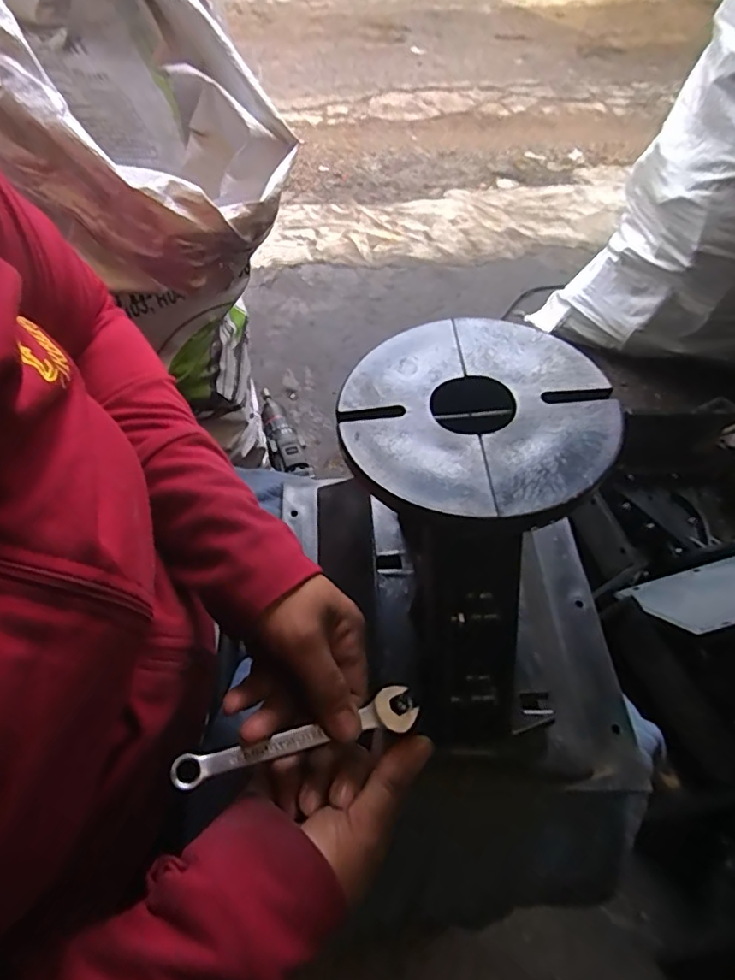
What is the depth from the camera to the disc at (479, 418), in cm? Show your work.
Edges: (336, 418), (623, 418)
True span across the view ≈ 12.7 cm
Apparent span = 623 − 336 = 287 px
Focal length ≈ 550 px
Depth = focal length × true span ÷ apparent span = 550 × 12.7 ÷ 287 = 24.3 cm
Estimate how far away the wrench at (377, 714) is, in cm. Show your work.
Edges: (170, 770), (416, 705)
True span across the view ≈ 13.8 cm
Apparent span = √((416 − 170)² + (770 − 705)²) = 254 px
Depth = focal length × true span ÷ apparent span = 550 × 13.8 ÷ 254 = 29.9 cm
